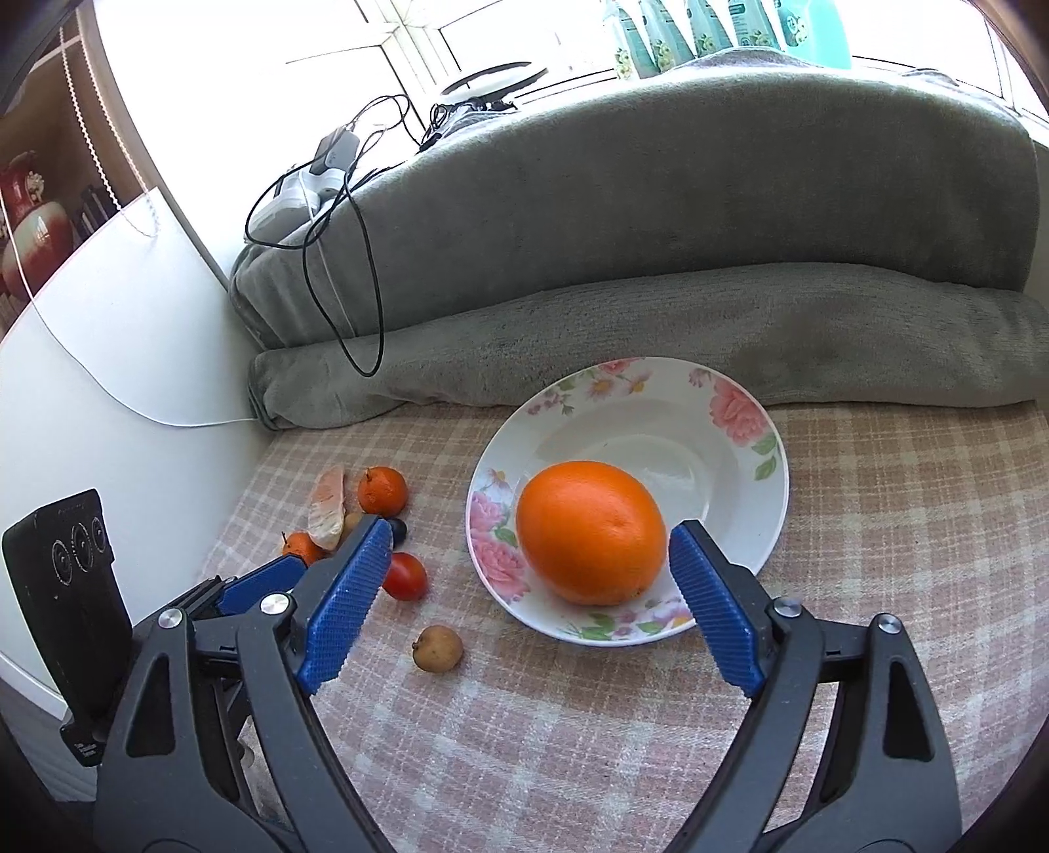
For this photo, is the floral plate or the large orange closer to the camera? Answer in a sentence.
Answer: I'd say the large orange.
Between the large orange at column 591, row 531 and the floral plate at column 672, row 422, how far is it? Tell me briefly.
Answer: Around 0.111 m.
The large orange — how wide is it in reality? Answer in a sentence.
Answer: I'd put it at 0.062 m.
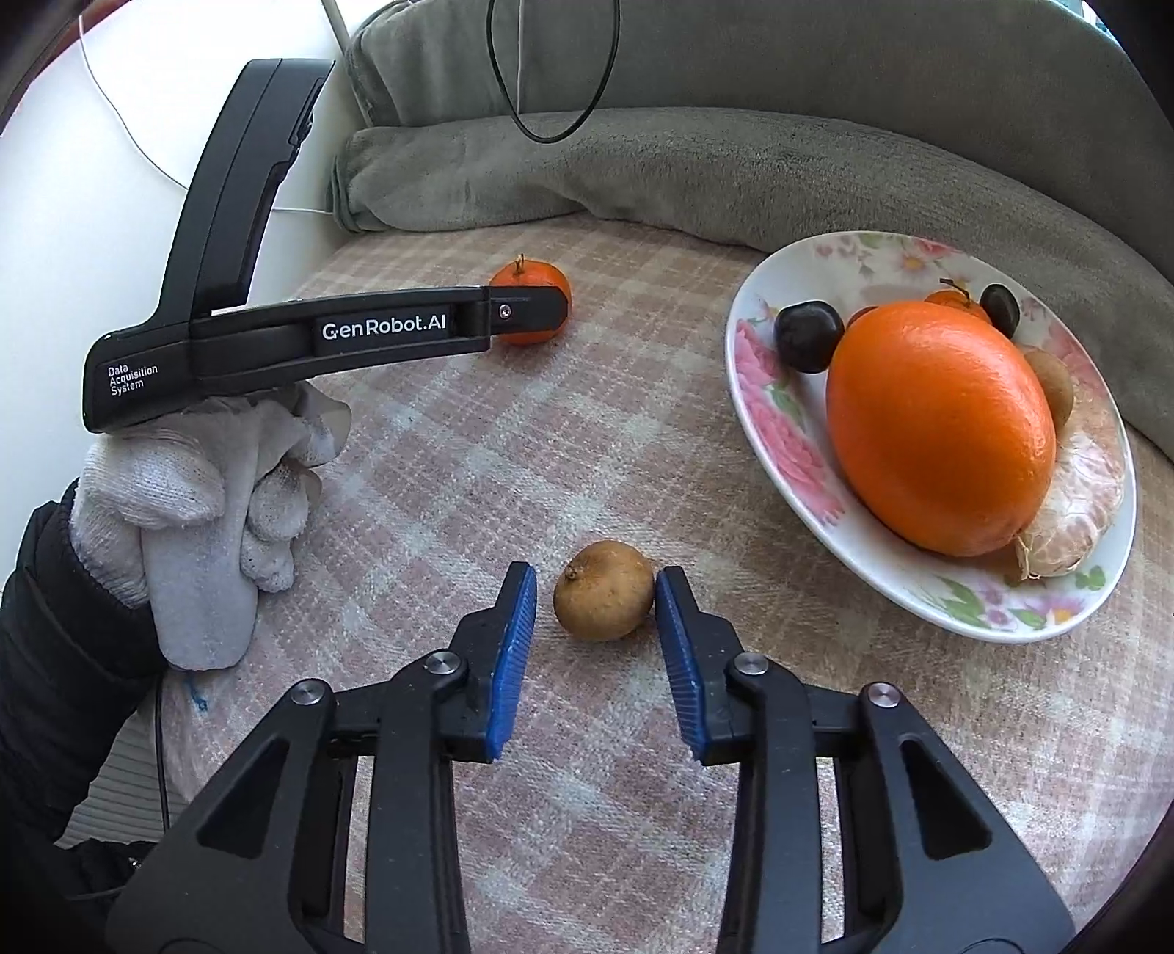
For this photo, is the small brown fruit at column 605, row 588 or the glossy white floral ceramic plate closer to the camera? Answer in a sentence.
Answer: I'd say the small brown fruit.
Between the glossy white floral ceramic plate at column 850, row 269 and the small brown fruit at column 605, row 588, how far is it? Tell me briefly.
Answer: Around 0.166 m.
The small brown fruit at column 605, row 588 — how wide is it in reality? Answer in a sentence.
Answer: I'd put it at 0.028 m.
